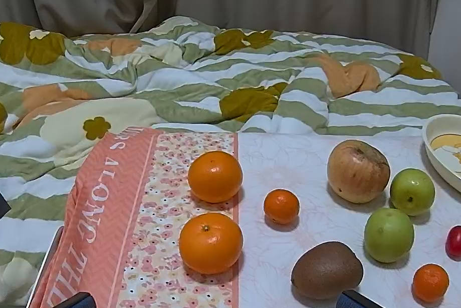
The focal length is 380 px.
If the kiwi shifted slightly left in the frame, would the horizontal distance between the kiwi and the red tomato near <457, 244> shrink?
Options: yes | no
no
If the arm slides the small orange near <212, 239> to the right in the image, does that move it away from or toward the kiwi?
Options: toward | away from
toward
Is a rightward move in the image the correct choice for getting from the red tomato near <457, 244> to the small orange near <212, 239>?
Options: no | yes
no
